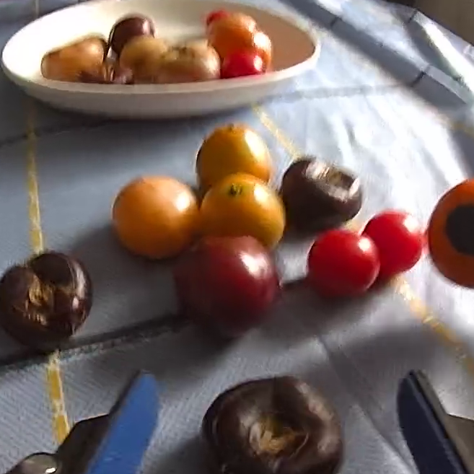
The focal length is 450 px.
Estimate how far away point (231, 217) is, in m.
0.18
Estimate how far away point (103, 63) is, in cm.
26.3
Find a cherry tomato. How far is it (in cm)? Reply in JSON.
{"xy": [340, 259], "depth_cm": 18.2}
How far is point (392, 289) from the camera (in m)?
0.20
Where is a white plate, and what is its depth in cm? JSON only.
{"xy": [176, 18], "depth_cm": 39.7}
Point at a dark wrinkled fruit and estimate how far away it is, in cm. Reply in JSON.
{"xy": [273, 435], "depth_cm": 11.6}
